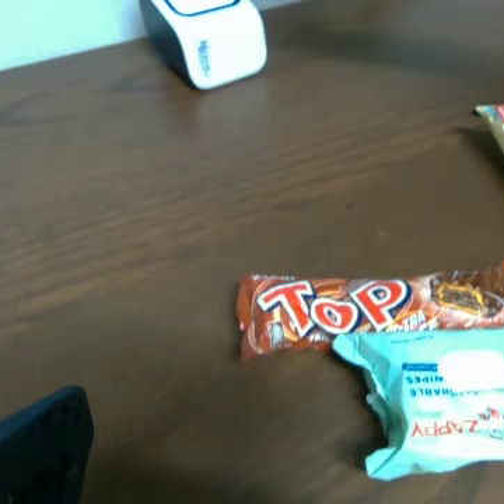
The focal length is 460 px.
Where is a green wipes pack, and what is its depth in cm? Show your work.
Location: (455, 380)
Edge pixels: (467, 331), (486, 460)
Apparent size = √((486 - 467)² + (460 - 331)²) = 130 px
Physical size ≈ 5.9 cm
Depth = focal length × physical size / apparent size = 460 × 5.9 / 130 = 20.9 cm
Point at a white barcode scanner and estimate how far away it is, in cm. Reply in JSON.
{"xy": [206, 32], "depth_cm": 41.2}
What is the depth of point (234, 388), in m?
0.241
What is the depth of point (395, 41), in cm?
53.4
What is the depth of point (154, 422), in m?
0.228
